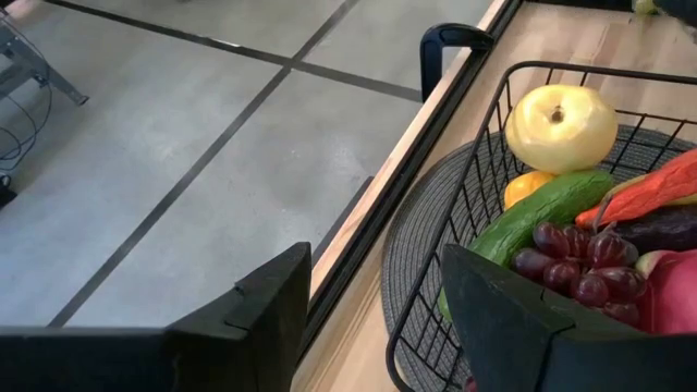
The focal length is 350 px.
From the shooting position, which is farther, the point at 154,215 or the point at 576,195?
the point at 154,215

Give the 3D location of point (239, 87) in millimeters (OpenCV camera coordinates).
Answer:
(-684, -684, 2151)

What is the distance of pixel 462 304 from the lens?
8.9 centimetres

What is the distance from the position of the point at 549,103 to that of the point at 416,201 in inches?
6.41

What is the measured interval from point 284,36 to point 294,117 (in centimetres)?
80.5

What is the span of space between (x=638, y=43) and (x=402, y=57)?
164.0 cm

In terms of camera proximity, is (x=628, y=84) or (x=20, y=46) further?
(x=20, y=46)

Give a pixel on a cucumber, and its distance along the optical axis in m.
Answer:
[546, 212], 0.242 m

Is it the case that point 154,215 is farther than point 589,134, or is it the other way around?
point 154,215

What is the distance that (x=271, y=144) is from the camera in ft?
5.958

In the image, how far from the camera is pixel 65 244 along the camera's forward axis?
5.791 feet

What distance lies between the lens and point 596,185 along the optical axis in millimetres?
251

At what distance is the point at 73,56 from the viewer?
9.475ft

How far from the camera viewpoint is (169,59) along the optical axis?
252.8cm

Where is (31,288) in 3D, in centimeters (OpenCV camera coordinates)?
(-152.5, 42.2, 166.3)

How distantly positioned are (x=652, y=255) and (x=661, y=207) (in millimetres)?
71

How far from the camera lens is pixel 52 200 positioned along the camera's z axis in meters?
1.963

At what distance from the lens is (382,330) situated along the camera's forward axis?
331mm
